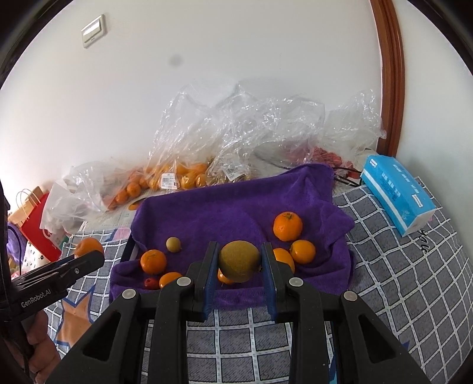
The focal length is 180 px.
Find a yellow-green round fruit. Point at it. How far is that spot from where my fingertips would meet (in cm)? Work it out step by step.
Where the fingertips would meet: pixel (241, 251), depth ~ 12.9 cm
Yellow-green round fruit: pixel (239, 259), depth ~ 10.3 cm
Ahead = object depth - fingertip depth = 10.3 - 12.9 = -2.6 cm
Right of the fingertips ~ -0.2 cm
Down from the fingertips ~ -0.3 cm
Total distance = sqrt(ahead**2 + right**2 + down**2) = sqrt((-2.6)**2 + (-0.2)**2 + (-0.3)**2) = 2.6 cm
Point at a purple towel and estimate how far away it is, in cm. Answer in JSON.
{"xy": [224, 214], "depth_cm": 32.3}
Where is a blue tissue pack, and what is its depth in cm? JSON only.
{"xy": [393, 187], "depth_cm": 21.9}
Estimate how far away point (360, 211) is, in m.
0.266
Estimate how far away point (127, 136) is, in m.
0.422
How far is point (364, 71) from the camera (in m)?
0.314
